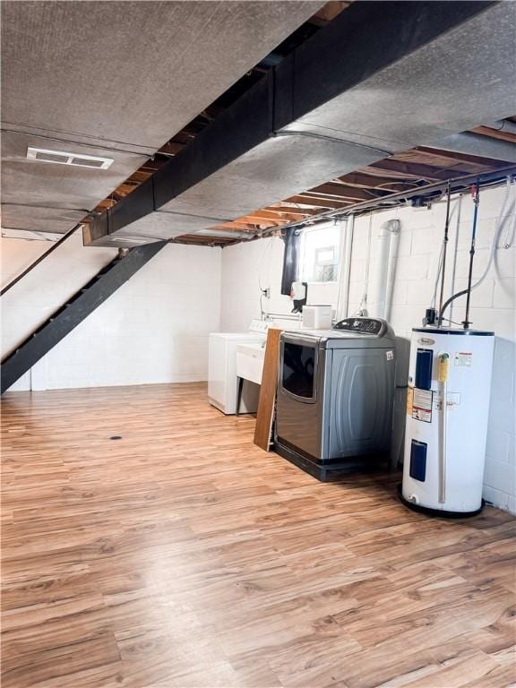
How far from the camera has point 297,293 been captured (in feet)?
16.8

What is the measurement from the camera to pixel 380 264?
4023 mm

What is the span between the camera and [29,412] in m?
5.17

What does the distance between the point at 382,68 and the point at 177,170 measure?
1677mm

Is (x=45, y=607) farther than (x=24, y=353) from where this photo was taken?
No

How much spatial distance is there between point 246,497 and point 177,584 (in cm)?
105

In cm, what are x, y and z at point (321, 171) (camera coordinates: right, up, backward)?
(32, 86, -230)

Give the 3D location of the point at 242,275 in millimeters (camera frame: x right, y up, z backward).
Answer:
(-232, 1013, -6781)

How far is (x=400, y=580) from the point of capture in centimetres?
226

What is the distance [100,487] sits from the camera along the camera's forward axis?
128 inches

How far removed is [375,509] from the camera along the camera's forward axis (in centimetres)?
307

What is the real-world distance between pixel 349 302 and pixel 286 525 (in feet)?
7.84

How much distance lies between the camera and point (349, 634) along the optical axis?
1875mm

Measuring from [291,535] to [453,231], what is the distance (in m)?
2.48

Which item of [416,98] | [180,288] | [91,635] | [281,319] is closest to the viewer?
[416,98]

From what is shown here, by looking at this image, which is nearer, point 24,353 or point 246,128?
point 246,128

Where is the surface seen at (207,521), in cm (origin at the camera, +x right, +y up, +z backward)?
(-31, -108, -279)

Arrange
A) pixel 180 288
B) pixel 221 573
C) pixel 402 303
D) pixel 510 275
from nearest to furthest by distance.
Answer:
pixel 221 573
pixel 510 275
pixel 402 303
pixel 180 288

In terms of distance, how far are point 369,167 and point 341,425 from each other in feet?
6.23

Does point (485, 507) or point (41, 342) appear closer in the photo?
point (485, 507)

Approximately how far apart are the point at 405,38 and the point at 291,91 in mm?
522

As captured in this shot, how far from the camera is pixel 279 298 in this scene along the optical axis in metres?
5.78

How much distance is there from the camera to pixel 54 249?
20.3ft
